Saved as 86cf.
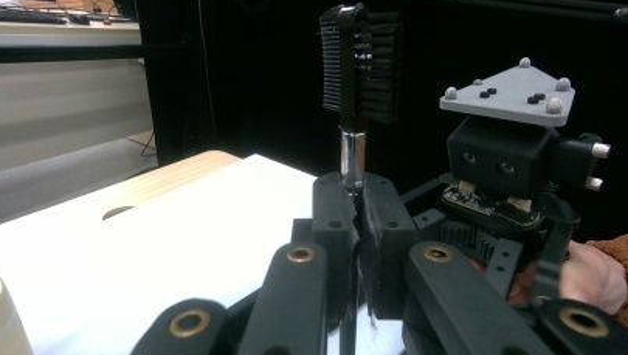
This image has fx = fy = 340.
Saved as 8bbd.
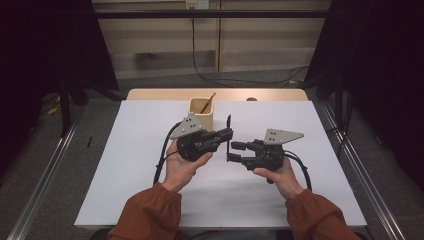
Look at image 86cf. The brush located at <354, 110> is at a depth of 0.09 m.
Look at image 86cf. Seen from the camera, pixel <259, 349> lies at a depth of 0.05 m.
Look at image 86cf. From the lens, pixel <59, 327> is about 0.26 m away.
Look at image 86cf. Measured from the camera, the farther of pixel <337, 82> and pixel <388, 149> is pixel <388, 149>.
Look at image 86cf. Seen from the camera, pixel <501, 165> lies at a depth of 0.16 m.
